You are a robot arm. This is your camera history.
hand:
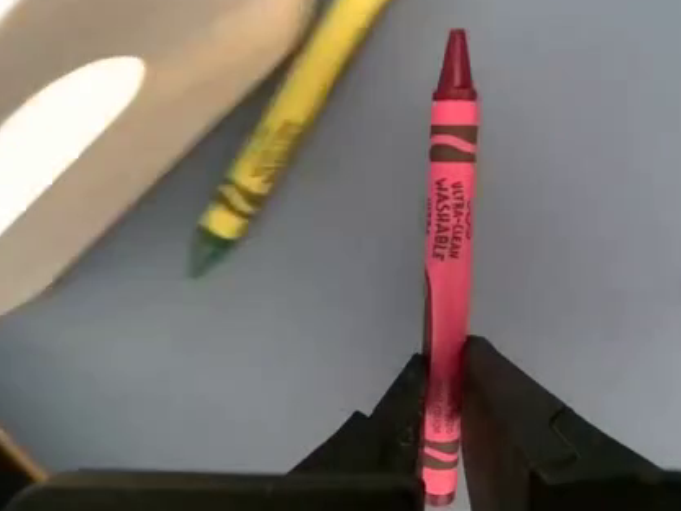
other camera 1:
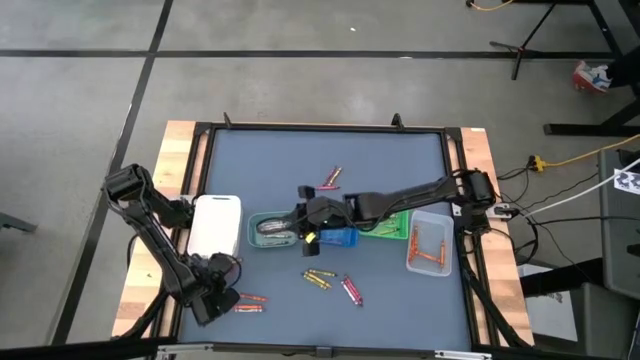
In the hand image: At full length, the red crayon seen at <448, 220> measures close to 0.085 metres.
